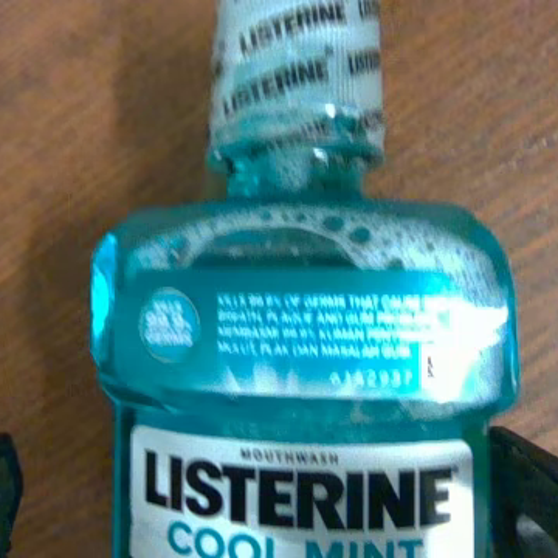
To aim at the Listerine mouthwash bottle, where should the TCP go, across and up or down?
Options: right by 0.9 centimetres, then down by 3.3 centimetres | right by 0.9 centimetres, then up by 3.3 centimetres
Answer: right by 0.9 centimetres, then up by 3.3 centimetres
